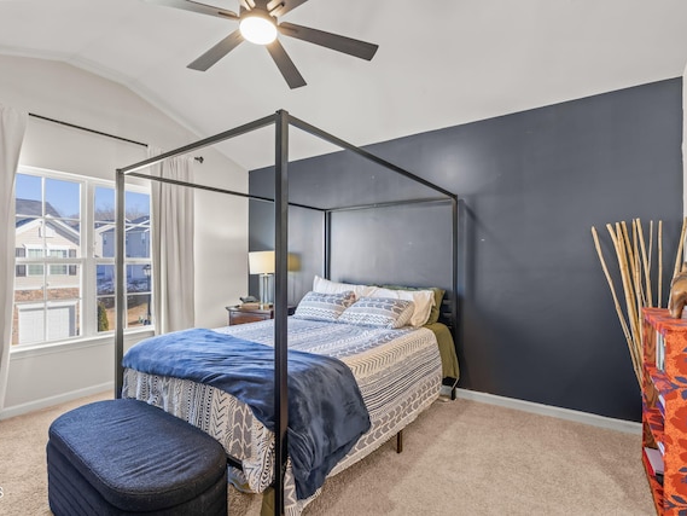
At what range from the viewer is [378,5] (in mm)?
2445

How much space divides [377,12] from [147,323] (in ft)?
11.8

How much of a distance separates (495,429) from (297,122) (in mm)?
2477

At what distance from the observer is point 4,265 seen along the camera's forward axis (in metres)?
2.93

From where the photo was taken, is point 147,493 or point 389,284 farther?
point 389,284

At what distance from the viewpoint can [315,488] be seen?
5.47ft

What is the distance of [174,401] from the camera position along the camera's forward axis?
1998 millimetres

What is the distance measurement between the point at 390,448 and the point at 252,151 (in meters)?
3.65

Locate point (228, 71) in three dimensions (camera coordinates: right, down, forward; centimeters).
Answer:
(-103, -167, 339)

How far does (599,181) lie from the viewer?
2.75m

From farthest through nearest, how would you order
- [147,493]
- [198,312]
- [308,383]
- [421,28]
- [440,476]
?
1. [198,312]
2. [421,28]
3. [440,476]
4. [308,383]
5. [147,493]

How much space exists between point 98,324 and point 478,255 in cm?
360

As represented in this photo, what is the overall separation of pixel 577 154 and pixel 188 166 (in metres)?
3.77

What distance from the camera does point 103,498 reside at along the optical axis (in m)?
1.42

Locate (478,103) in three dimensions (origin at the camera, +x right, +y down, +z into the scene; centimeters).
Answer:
(113, -129, 310)

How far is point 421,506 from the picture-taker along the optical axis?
6.07 ft

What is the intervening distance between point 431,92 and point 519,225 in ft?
4.35

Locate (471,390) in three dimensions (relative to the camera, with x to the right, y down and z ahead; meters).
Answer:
(1.14, 1.18, 3.30)

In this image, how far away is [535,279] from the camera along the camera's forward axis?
3.02 m

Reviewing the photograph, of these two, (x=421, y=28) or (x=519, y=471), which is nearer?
(x=519, y=471)

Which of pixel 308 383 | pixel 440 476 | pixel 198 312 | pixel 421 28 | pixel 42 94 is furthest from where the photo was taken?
pixel 198 312

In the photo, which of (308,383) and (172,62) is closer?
(308,383)

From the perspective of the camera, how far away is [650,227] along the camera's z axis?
257 centimetres
